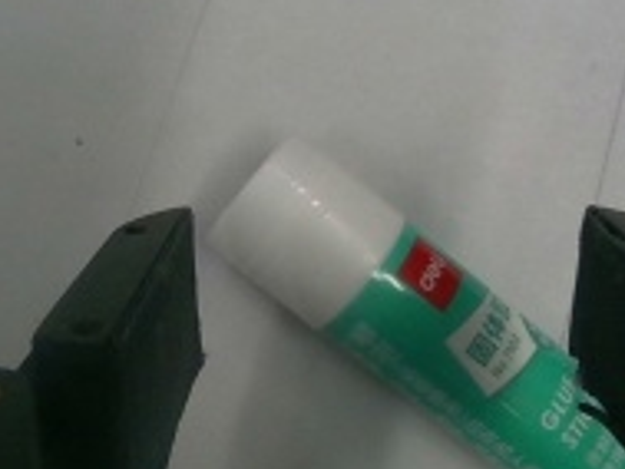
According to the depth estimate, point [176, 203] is 140 millimeters from the camera.
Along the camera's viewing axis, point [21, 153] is 137 millimeters out.
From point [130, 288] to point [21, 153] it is 73 millimeters.
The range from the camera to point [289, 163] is 120 millimeters.
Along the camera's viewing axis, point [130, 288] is 77 millimeters out.
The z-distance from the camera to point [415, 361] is 121 millimeters.
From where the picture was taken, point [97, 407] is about 69 millimeters away.
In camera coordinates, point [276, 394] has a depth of 139 millimeters.
